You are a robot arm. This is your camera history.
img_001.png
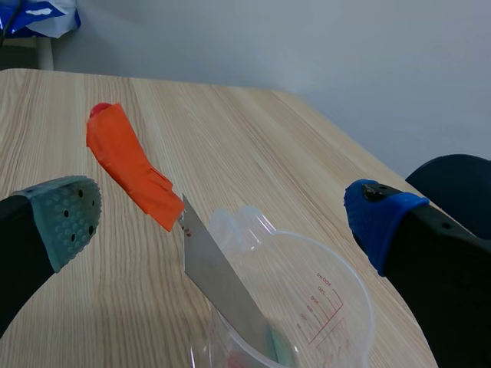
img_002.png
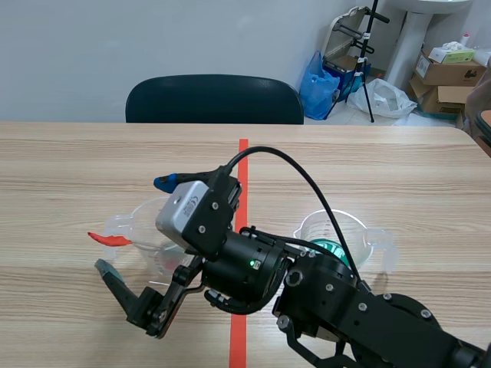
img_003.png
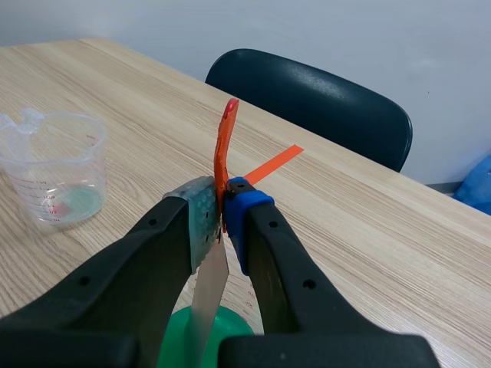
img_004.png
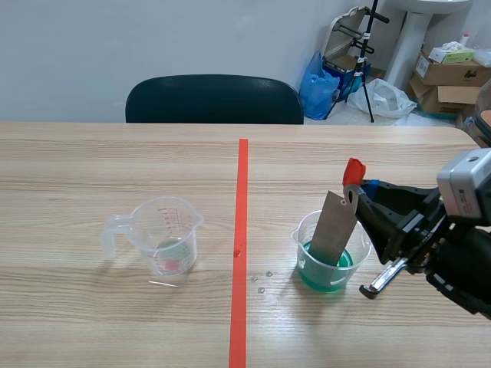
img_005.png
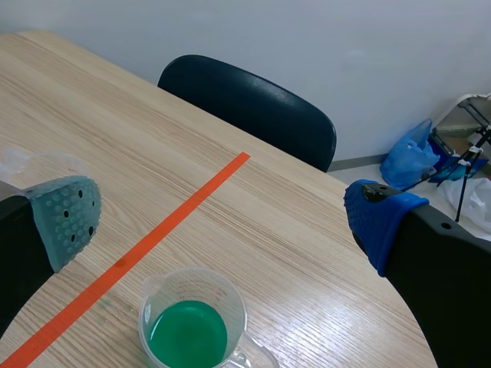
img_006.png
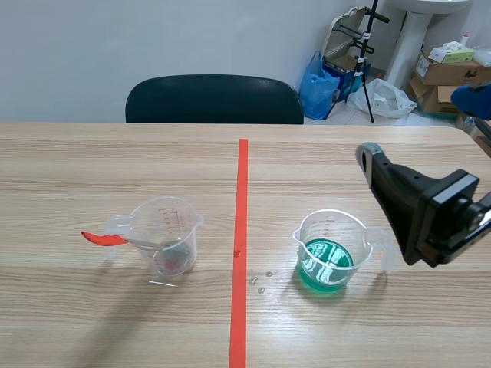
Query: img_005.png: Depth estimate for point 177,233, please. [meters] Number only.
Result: 0.418
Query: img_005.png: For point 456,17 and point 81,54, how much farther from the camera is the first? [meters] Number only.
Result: 0.555
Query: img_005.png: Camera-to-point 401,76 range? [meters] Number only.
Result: 1.406
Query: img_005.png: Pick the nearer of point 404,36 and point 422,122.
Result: point 404,36
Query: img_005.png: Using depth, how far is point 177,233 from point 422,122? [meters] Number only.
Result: 1.789
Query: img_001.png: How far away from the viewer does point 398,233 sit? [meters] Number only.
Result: 0.087
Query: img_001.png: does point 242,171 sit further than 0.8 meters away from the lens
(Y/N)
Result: N.
